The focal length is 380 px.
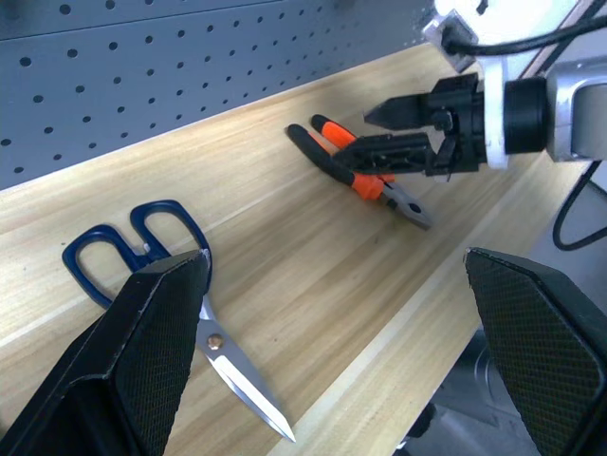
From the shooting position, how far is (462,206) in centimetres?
37.3

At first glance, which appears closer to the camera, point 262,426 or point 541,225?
point 262,426

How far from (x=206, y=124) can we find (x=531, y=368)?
325 mm

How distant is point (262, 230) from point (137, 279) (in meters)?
0.22

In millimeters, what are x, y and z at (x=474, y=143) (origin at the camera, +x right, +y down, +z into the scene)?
(117, -59, 252)

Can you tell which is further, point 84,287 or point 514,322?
point 84,287

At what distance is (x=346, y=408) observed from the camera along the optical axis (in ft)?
0.78

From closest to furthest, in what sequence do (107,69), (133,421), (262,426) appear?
(133,421) → (262,426) → (107,69)

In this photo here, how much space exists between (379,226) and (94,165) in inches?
9.31

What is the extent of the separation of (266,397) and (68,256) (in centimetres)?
15.1

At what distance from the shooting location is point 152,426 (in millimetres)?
69

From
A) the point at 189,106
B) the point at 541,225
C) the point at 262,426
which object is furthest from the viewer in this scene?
the point at 541,225

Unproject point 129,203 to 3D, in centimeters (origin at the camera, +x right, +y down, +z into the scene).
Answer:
(-12.8, -2.0, 27.7)

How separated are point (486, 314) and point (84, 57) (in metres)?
0.26

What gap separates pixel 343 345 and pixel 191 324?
0.19 metres

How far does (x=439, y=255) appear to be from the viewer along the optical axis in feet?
1.08

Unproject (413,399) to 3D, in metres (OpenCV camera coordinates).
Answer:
(0.076, 0.115, 0.253)

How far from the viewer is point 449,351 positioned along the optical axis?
28.0 centimetres

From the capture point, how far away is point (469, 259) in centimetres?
10.4

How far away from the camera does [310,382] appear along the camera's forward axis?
0.24 m

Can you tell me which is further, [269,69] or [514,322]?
[269,69]

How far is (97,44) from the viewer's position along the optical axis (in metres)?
0.23

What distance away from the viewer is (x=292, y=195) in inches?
12.71
